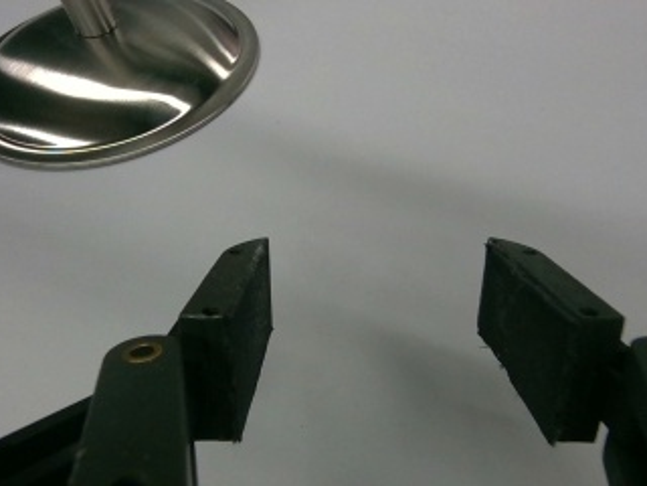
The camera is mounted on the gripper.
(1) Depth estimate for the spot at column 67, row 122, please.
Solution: about 187 millimetres
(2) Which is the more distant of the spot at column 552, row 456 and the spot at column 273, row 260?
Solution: the spot at column 273, row 260
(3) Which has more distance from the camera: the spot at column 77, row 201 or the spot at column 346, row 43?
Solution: the spot at column 346, row 43
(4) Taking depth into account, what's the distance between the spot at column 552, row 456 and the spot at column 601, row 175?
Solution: about 104 millimetres
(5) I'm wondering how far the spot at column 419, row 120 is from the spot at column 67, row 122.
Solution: about 147 millimetres
